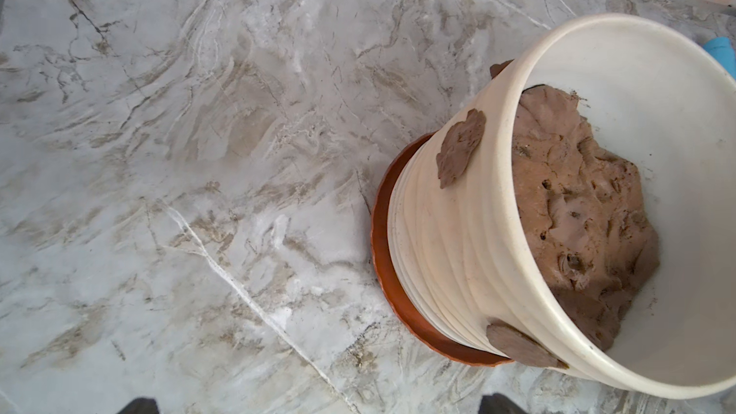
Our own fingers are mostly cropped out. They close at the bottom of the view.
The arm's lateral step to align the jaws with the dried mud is 7.8 cm right.
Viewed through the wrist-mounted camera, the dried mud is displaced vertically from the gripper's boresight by 4.4 cm up.
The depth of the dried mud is 18.1 cm.
